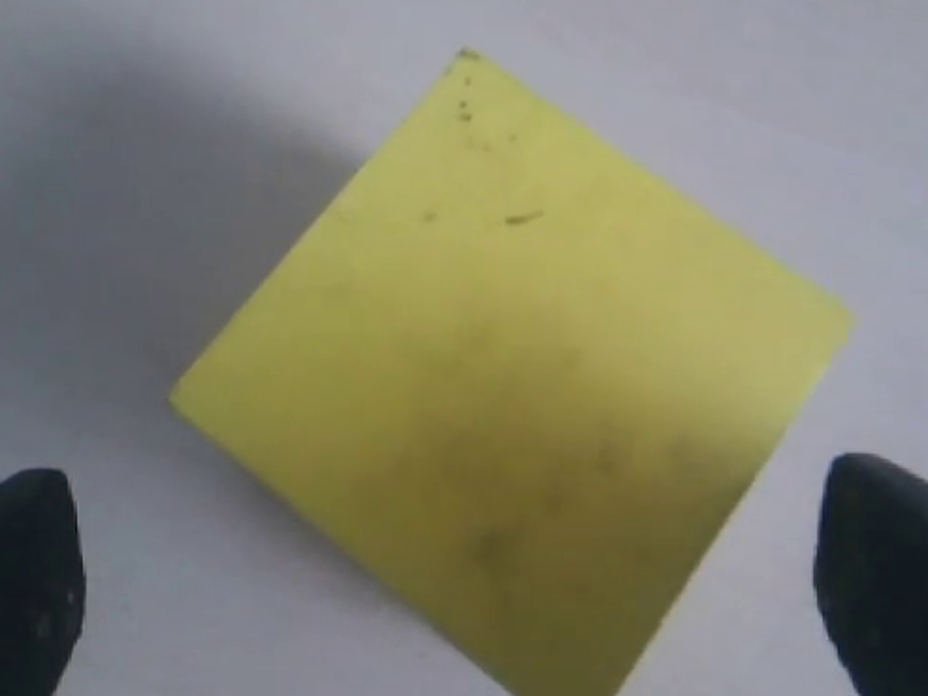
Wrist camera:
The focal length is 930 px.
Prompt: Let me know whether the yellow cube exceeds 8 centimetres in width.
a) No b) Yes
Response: a

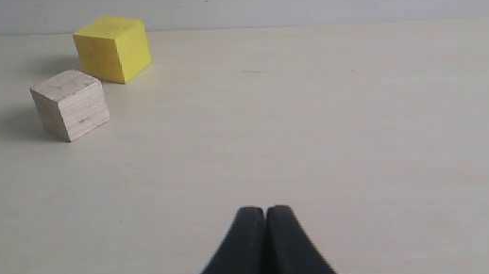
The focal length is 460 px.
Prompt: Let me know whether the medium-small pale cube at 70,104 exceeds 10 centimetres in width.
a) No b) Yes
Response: a

